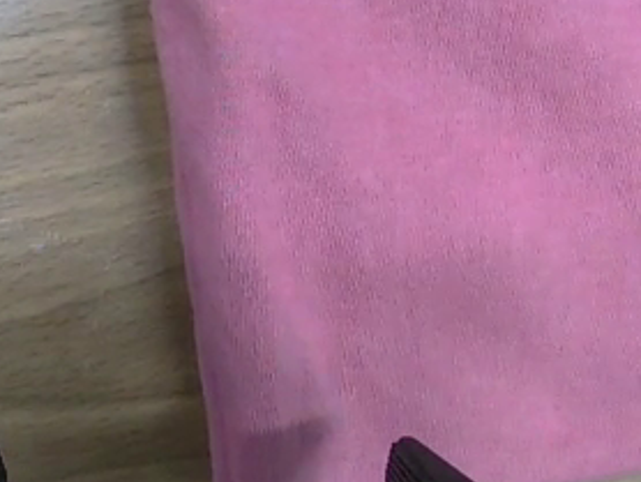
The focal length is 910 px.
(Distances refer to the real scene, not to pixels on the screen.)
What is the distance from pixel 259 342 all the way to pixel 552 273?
62mm

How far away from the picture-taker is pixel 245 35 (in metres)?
0.160

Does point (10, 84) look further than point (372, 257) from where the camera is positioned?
No

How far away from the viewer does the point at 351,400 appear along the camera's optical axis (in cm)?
17.8

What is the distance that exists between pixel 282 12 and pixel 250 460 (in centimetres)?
8.2

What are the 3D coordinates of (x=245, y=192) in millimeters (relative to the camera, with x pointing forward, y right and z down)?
(163, -14, -8)

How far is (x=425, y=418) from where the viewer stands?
0.184 m

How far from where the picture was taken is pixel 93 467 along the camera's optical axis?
0.165m

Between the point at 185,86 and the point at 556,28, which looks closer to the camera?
the point at 185,86

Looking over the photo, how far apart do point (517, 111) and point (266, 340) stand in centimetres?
6.4

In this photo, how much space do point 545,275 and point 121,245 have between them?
0.085 m

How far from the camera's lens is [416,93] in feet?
0.565

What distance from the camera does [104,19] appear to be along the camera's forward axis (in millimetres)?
153

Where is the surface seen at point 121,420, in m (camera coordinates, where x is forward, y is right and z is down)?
(0.165, -0.038, 0.034)

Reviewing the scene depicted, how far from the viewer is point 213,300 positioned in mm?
163

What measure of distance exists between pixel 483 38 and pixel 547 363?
6.7 cm

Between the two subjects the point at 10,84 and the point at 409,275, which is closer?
the point at 10,84

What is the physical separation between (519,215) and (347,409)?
0.051 metres

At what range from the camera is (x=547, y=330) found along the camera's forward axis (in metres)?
0.190

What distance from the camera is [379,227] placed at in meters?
0.174

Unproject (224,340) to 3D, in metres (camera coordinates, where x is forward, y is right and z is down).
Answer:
(0.165, -0.018, 0.018)
